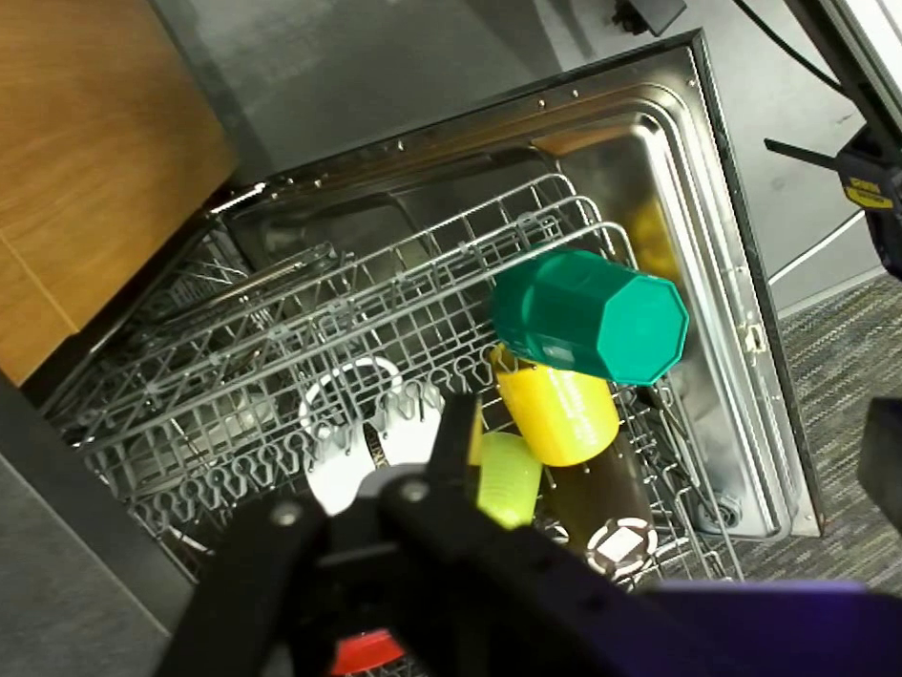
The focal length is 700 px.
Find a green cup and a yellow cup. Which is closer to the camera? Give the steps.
Green cup: at (589, 317), depth: about 40.5 cm
Yellow cup: at (559, 401), depth: about 55.2 cm
Depths: 40.5 < 55.2
Answer: green cup
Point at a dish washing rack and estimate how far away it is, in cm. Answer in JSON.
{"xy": [203, 411], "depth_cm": 48.5}
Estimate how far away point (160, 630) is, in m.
0.359
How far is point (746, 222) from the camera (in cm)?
67.2
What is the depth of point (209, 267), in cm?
83.2
